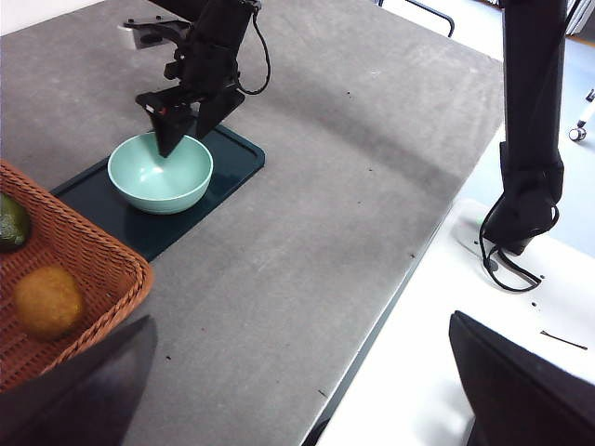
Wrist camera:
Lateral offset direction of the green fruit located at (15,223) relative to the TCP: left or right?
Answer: To reach the green fruit located at (15,223), the hand has to go left.
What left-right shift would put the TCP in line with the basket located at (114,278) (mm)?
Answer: The lateral offset of the basket located at (114,278) from the gripper fingertips is 197 millimeters left.
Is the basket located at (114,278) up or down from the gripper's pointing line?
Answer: In gripper coordinates, pointing straight at the basket located at (114,278) requires the gripper to move down.
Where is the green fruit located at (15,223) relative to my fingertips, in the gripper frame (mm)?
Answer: The fingertips will meet the green fruit located at (15,223) after a gripper-frame move of 302 millimeters left, 83 millimeters down and 308 millimeters forward.
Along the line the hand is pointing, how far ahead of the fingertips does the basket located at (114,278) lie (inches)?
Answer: The fingertips would draw level with the basket located at (114,278) after a forward move of 11.3 inches.
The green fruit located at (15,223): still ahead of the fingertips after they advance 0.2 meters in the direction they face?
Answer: Yes.
